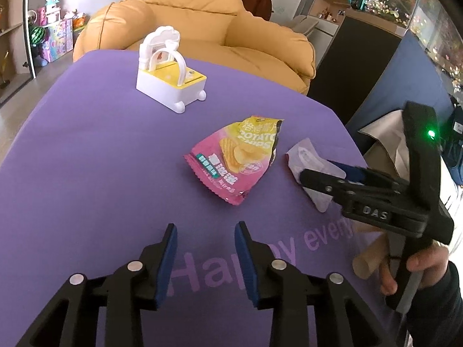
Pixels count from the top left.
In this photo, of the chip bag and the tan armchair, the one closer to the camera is the chip bag.
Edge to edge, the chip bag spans 56 millimetres.
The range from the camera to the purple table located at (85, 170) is 133 millimetres.
